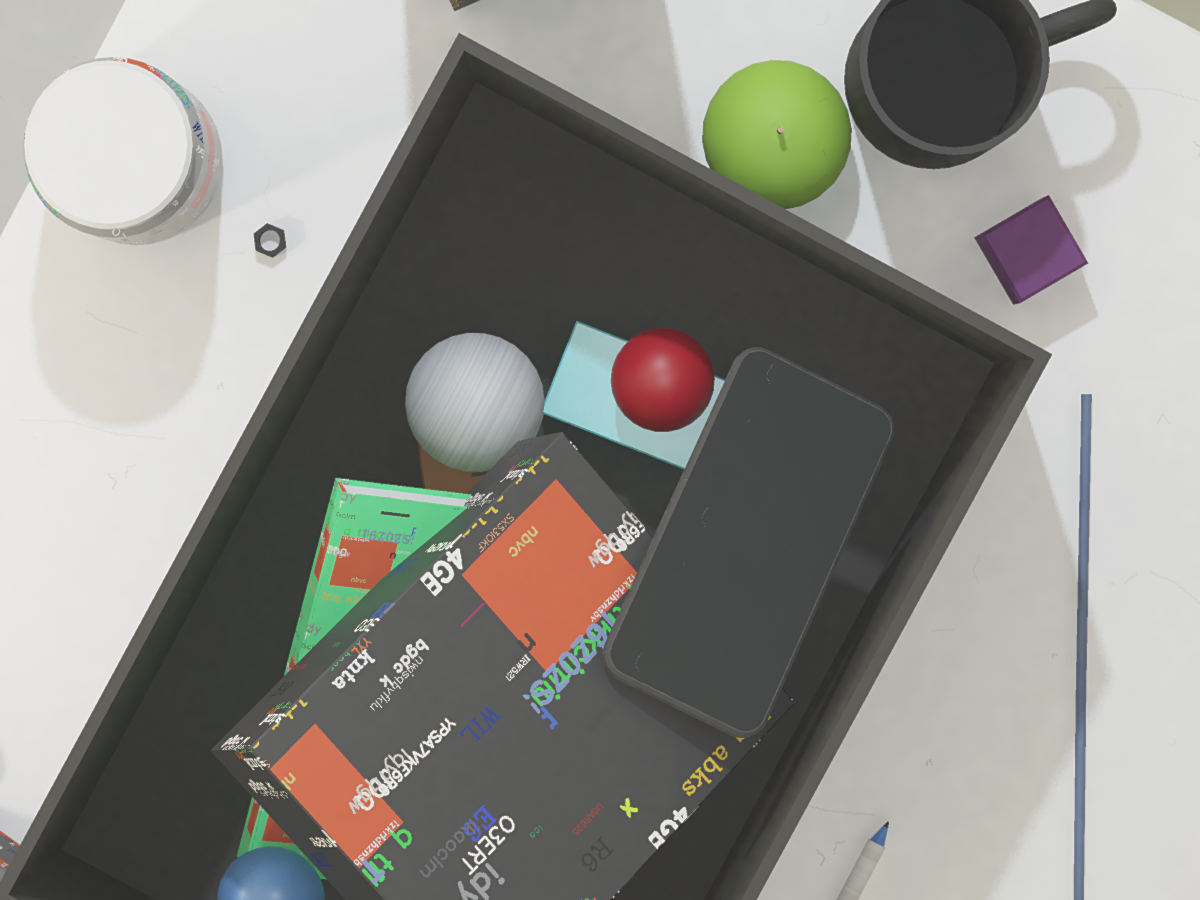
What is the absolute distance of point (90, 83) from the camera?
1.72m

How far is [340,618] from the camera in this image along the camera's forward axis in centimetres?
169.8

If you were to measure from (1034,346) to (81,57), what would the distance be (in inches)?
46.70

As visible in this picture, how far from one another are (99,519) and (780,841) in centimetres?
35.0

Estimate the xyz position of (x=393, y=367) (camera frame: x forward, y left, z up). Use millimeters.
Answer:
(1831, 87, 35)

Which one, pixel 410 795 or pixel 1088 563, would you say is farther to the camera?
pixel 1088 563

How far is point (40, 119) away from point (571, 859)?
1.188ft

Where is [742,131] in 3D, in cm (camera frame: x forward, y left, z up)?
(177.8, -5.9, 13.1)

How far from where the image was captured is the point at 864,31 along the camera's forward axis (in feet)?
5.65

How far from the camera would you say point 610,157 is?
1.83m

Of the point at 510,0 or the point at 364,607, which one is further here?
the point at 510,0

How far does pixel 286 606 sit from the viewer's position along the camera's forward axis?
1832mm

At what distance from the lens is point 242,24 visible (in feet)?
6.01

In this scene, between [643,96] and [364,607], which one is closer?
[364,607]

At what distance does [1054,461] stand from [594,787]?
0.28 metres

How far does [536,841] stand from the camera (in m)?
1.67

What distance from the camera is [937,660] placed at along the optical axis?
1.83 m
